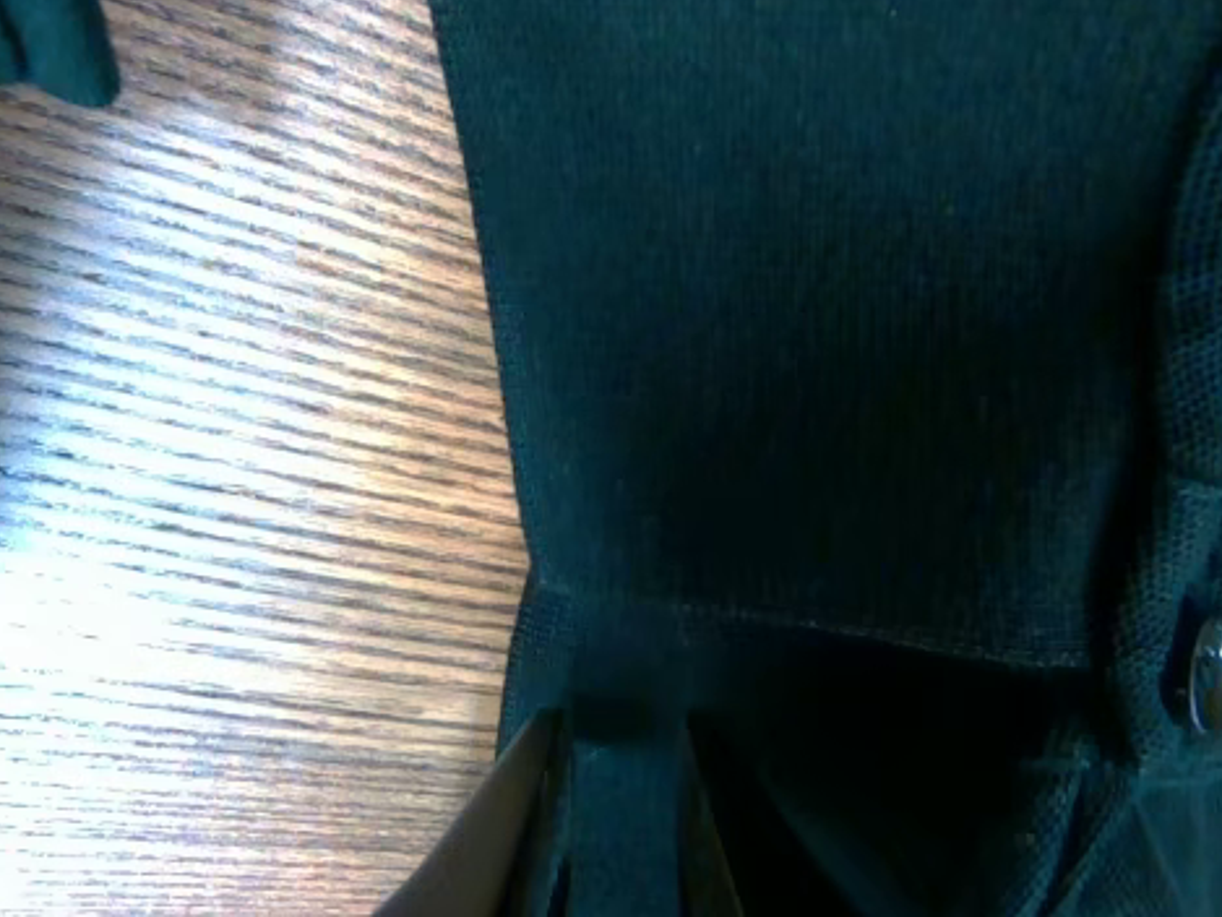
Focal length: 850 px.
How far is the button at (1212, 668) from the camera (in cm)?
8.2
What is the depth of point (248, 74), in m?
0.07
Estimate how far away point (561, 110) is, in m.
0.08
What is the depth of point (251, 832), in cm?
10.8
